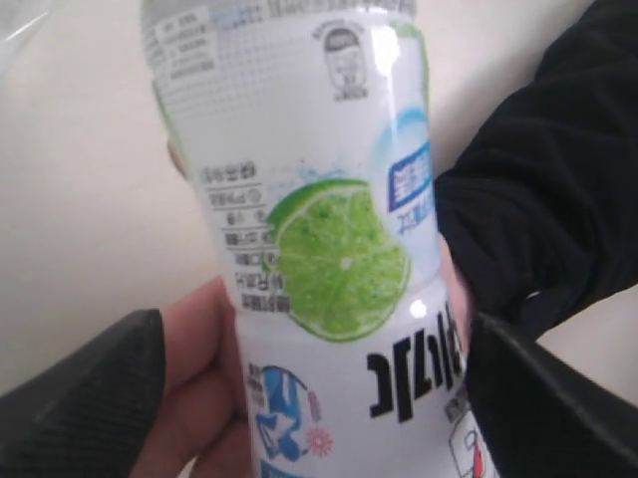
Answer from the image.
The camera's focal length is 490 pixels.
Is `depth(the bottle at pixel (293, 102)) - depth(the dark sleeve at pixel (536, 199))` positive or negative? negative
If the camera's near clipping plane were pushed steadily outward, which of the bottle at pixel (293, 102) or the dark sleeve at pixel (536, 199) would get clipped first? the bottle
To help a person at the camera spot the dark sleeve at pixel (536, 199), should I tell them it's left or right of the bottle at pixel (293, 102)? right
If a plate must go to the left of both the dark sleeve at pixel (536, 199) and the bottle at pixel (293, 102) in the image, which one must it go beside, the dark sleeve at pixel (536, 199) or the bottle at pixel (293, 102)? the bottle
